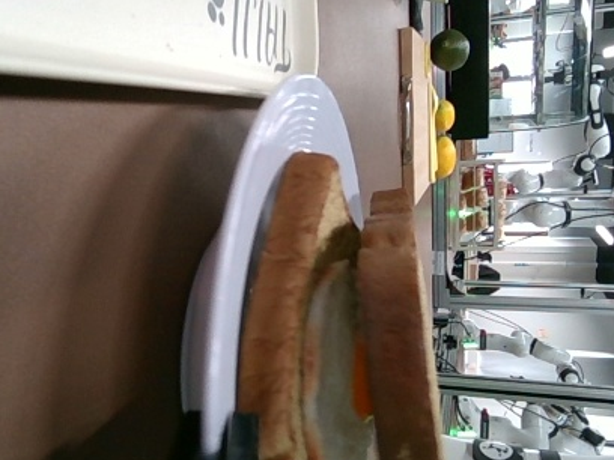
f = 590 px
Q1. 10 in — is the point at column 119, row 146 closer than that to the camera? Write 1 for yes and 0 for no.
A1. 1

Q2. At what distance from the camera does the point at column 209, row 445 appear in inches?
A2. 5.4 in

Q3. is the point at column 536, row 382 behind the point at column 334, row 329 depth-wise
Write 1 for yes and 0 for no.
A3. 1

